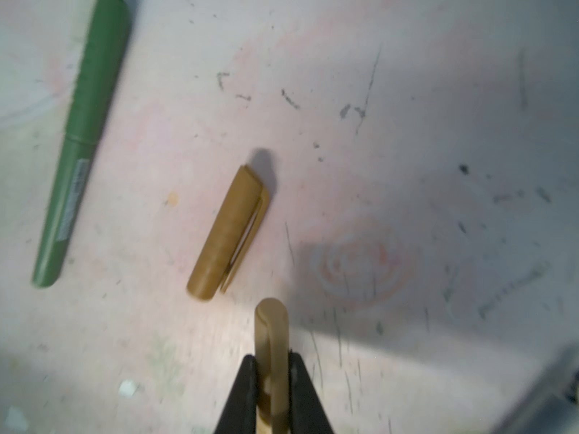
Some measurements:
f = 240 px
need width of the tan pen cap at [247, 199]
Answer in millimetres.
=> Close to 18 mm.
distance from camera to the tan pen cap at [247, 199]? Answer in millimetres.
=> Estimated at 98 mm.
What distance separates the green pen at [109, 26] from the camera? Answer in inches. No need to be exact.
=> About 4 in.
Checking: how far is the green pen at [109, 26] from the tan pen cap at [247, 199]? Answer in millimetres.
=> That's roughly 90 mm.
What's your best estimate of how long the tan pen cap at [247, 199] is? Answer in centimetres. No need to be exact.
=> 6 cm, roughly.
